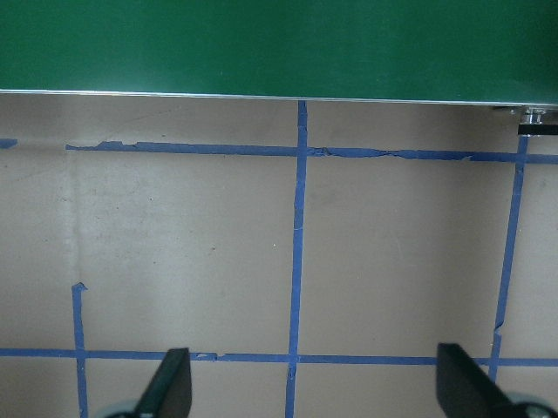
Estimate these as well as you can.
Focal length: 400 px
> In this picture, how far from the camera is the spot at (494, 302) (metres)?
0.465 m
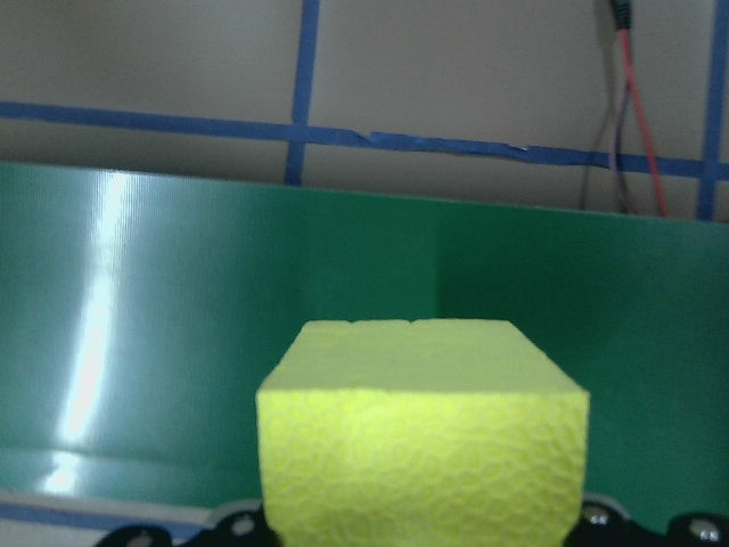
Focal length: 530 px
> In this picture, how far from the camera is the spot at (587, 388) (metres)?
0.233 m
